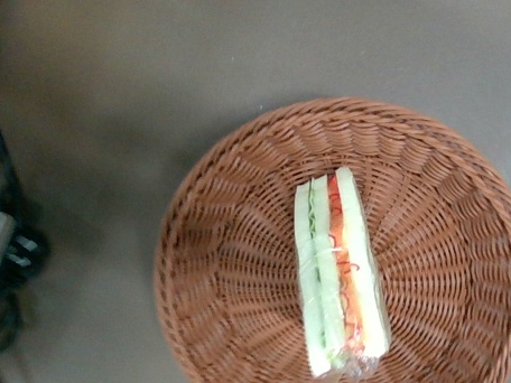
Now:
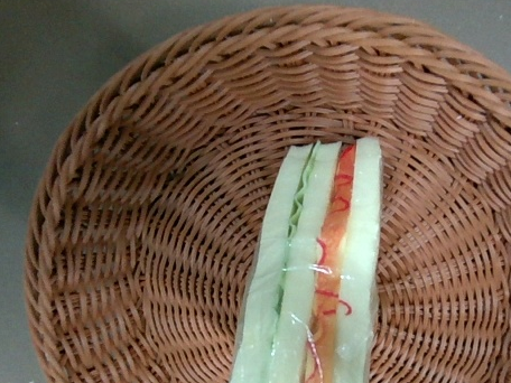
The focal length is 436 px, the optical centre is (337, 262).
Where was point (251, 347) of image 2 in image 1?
[310, 302]
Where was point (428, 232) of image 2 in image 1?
[397, 213]
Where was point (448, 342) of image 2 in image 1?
[434, 279]
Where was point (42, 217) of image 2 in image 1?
[161, 273]
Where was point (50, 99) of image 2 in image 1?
[137, 201]
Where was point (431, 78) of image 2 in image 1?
[367, 124]
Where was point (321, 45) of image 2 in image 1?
[298, 125]
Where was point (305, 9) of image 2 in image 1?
[285, 109]
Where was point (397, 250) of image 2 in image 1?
[381, 230]
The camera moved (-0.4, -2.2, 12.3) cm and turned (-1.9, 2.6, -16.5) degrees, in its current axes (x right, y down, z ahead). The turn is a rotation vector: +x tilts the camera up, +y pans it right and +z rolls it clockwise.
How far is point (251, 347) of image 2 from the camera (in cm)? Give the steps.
In image 1: (310, 302)
Lens distortion: small
With the camera's turn undone = (310, 302) rotated by (1.9, -2.6, 16.5) degrees = (282, 276)
Parallax in y = 276 − 347 = -71 px
Pixels from centre = 276 − 262 = 14 px
Depth = (focal length × move down − pixels from centre × move ahead) ÷ parallax = (436 × (-2.2) − 14 × 12.3) ÷ (-71) = (-959.2 − 172.2) ÷ (-71) = -1131.4 ÷ (-71) = 15.9 cm
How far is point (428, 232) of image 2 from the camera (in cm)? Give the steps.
In image 1: (397, 213)
Lens distortion: small
With the camera's turn undone = (397, 213) rotated by (1.9, -2.6, 16.5) degrees = (391, 215)
Parallax in x = 391 − 428 = -37 px
Pixels from centre = 391 − 337 = 54 px
Depth = (focal length × move right − pixels from centre × move ahead) ÷ parallax = (436 × (-0.4) − 54 × 12.3) ÷ (-37) = (-174.4 − 664.2) ÷ (-37) = -838.6 ÷ (-37) = 22.7 cm
